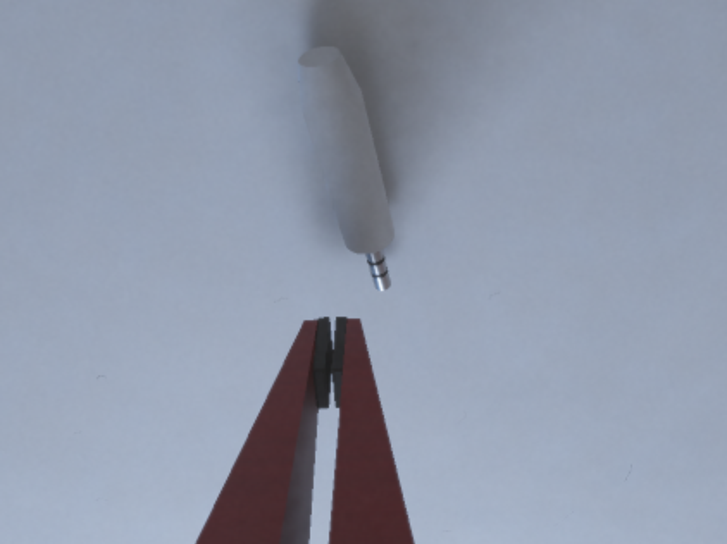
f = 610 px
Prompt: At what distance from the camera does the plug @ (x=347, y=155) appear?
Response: Along the camera's viewing axis, the plug @ (x=347, y=155) is 9.8 centimeters out.

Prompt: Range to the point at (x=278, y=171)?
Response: Along the camera's viewing axis, the point at (x=278, y=171) is 11.1 centimeters out.

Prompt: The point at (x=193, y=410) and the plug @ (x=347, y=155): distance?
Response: The segment joining the point at (x=193, y=410) and the plug @ (x=347, y=155) has a length of 9.5 centimeters.

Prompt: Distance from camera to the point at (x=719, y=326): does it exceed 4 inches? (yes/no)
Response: Yes.

